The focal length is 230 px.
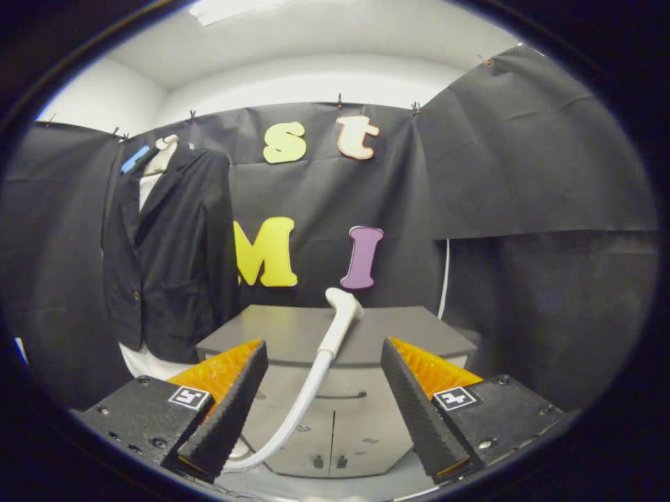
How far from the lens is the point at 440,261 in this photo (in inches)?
32.49

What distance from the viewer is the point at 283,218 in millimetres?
885

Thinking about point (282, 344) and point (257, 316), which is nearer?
point (282, 344)

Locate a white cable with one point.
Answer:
[445,279]

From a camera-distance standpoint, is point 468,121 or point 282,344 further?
point 468,121

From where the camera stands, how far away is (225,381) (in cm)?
8.0

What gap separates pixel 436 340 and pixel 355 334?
0.168 m

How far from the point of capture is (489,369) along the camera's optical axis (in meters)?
0.518

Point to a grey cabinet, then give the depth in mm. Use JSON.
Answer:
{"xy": [288, 335], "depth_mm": 418}

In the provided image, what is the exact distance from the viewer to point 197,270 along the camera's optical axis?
17.46 inches

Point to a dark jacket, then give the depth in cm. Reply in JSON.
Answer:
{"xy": [173, 258], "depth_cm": 41.5}

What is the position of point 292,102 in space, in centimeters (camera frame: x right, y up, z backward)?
(-21.7, 89.7, -90.6)

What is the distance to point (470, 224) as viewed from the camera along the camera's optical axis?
61.3 centimetres

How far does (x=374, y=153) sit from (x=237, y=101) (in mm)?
869

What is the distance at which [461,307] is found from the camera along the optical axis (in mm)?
717

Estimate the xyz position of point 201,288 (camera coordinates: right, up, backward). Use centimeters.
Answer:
(-30.9, -9.8, -44.8)

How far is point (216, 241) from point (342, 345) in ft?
1.251

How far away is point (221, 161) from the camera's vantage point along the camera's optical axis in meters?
0.482

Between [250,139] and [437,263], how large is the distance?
1.046 m

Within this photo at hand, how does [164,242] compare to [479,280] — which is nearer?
[164,242]
